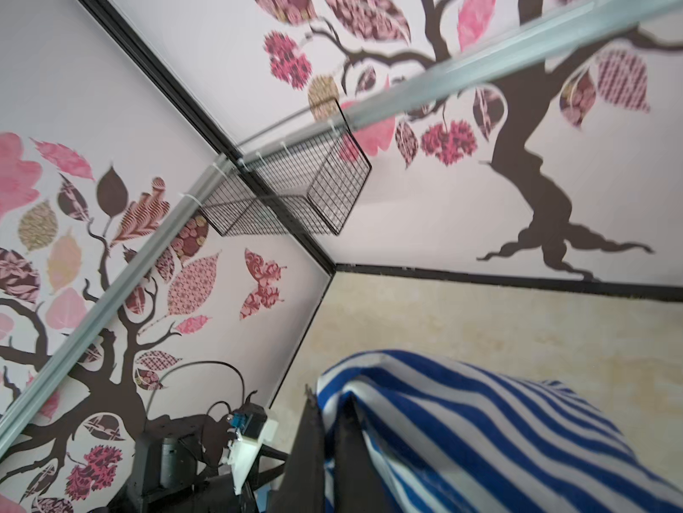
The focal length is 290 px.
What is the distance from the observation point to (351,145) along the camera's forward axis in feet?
1.81

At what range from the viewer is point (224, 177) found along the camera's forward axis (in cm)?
66.4

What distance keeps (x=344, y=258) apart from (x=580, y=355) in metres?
0.59

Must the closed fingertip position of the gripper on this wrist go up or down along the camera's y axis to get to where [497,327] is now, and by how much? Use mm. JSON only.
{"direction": "down", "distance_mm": 77}

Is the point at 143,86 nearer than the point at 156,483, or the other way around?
the point at 156,483

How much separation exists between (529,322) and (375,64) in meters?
0.49

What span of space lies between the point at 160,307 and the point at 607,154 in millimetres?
804

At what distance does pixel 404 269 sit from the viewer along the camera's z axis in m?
0.78

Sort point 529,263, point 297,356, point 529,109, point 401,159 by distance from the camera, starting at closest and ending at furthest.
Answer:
1. point 529,109
2. point 401,159
3. point 529,263
4. point 297,356

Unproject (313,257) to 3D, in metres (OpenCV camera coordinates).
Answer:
(-0.090, 0.001, 0.911)

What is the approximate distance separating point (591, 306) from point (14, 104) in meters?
0.99

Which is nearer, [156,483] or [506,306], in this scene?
[156,483]

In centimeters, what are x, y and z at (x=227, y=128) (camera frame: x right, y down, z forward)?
(-26.7, -27.9, 65.0)

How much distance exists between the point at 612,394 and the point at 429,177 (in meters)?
0.40

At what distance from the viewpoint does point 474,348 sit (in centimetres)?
56.0

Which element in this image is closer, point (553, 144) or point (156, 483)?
point (156, 483)

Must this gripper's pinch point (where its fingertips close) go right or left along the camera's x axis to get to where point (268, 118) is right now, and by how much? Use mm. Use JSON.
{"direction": "left", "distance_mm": 145}

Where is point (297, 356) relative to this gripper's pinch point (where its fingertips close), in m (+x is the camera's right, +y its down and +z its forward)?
(-0.118, 0.207, 0.697)

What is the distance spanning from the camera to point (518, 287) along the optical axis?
1.912ft

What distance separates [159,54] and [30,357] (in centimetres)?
56.9

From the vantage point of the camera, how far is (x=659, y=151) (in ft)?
1.21

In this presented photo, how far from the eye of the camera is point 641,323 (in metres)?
0.46

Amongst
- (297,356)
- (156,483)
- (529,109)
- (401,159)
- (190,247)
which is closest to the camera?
(156,483)

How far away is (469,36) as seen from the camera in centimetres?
34.3

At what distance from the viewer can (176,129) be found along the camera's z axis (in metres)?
0.61

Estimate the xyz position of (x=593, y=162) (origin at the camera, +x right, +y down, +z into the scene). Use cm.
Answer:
(34.9, -12.3, 40.9)

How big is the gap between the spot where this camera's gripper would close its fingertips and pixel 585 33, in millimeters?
397
